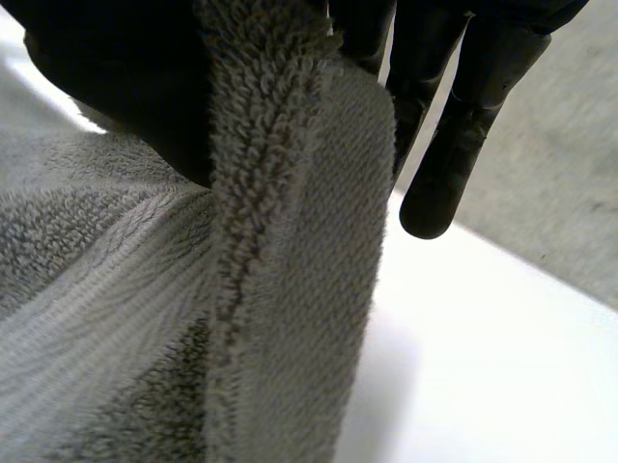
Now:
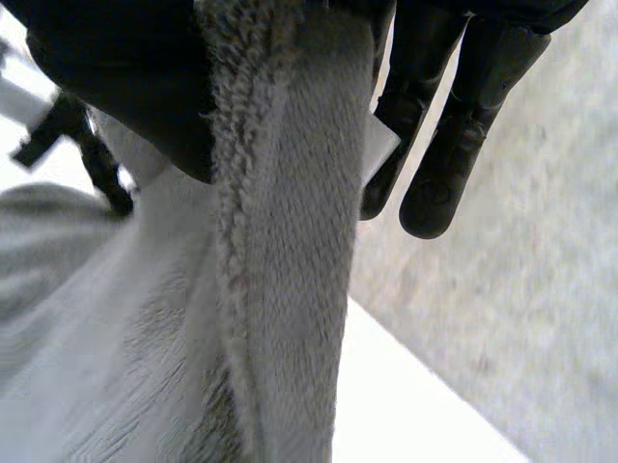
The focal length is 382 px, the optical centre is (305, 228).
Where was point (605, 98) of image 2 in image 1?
out of view
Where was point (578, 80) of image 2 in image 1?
out of view
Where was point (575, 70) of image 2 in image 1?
out of view
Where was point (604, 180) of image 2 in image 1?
out of view
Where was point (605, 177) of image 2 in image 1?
out of view
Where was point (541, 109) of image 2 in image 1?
out of view
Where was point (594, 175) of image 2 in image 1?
out of view
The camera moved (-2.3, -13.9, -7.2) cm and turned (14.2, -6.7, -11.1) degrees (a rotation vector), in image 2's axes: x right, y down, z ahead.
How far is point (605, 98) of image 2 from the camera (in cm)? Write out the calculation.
Same point in image 1: out of view, so can't triangulate
Estimated depth ≈ 54.2 cm
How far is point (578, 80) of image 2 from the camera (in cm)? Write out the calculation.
Same point in image 1: out of view, so can't triangulate
Estimated depth ≈ 56.4 cm
